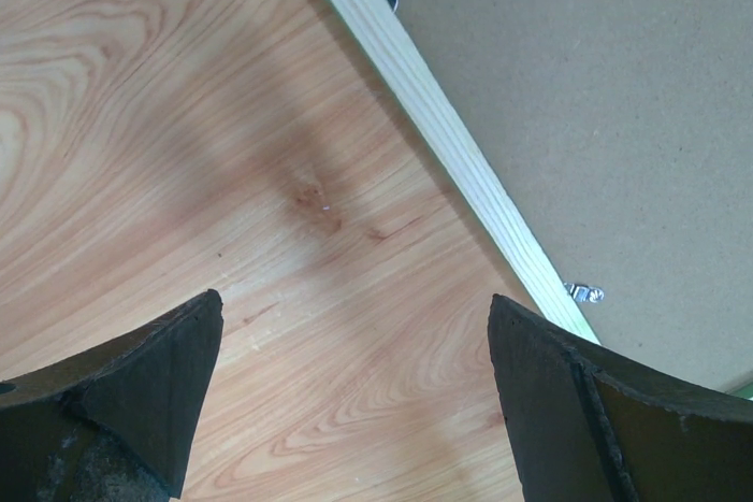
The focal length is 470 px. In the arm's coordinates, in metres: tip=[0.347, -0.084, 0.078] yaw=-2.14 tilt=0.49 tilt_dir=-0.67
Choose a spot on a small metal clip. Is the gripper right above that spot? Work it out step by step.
Small metal clip: at (584, 292)
Spot straight below the gripper: (345, 227)
Gap right in the picture ≈ 0.125 m
Gap up in the picture ≈ -0.038 m
Picture right, in the arm's axes = (cos(yaw), sin(yaw)) = (cos(-2.14), sin(-2.14)) = (-0.539, -0.842)
Picture up, in the arm's axes = (-sin(yaw), cos(yaw)) = (0.842, -0.539)
Move = gap right · picture right + gap up · picture up = 0.125 · (-0.539, -0.842) + (-0.038) · (0.842, -0.539) = (-0.099, -0.085) m
Goal = tip + move = (0.347, -0.084) + (-0.099, -0.085) = (0.248, -0.169) m
Length of the move = √((-0.099)² + (-0.085)²) = 0.130 m
Lined up (within 0.02 m)? 0.130 ≥ 0.02, so no
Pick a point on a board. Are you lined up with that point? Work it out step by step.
Board: at (160, 147)
Spot straight below the gripper: (345, 227)
Gap right in the picture ≈ -0.076 m
Gap up in the picture ≈ 0.037 m
Picture right, in the arm's axes = (cos(yaw), sin(yaw)) = (cos(-2.14), sin(-2.14)) = (-0.539, -0.842)
Picture up, in the arm's axes = (-sin(yaw), cos(yaw)) = (0.842, -0.539)
Move = gap right · picture right + gap up · picture up = -0.076 · (-0.539, -0.842) + 0.037 · (0.842, -0.539) = (0.072, 0.044) m
Goal = tip + move = (0.347, -0.084) + (0.072, 0.044) = (0.419, -0.040) m
Length of the move = √(0.072² + 0.044²) = 0.084 m
Lined up (within 0.02 m)? 0.084 ≥ 0.02, so no
